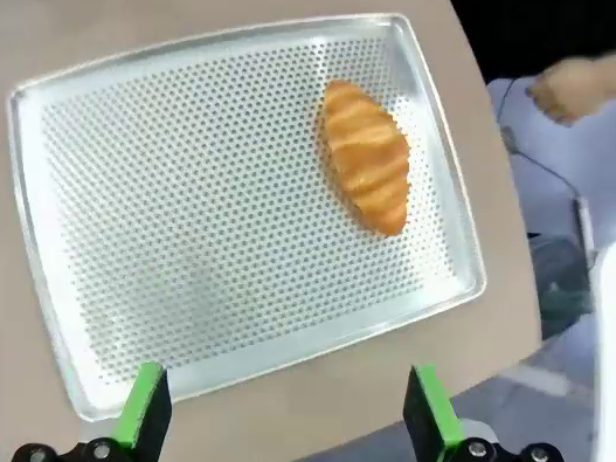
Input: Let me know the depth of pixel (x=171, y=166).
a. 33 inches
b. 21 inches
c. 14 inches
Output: c
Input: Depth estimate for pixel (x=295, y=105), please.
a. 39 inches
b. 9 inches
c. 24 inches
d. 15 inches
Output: d
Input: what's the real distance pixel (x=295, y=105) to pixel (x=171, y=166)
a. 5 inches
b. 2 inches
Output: a
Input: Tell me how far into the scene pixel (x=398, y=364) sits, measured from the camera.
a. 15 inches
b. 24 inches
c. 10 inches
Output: a
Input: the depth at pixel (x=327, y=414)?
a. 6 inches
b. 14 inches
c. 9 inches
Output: b
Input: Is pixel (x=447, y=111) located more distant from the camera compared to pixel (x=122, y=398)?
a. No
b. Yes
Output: b
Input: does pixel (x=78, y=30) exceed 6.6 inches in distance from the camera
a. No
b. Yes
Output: b
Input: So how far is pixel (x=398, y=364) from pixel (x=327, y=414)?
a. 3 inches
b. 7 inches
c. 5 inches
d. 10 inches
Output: a
